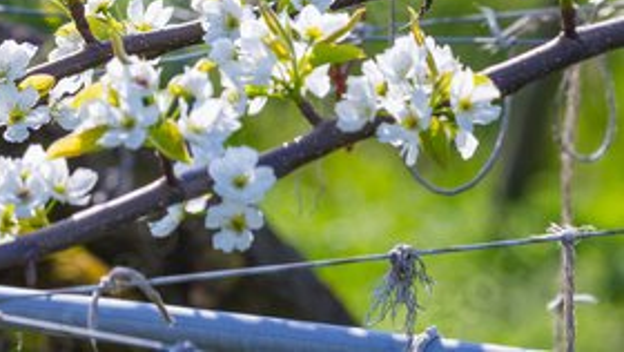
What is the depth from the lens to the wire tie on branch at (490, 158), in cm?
318.3
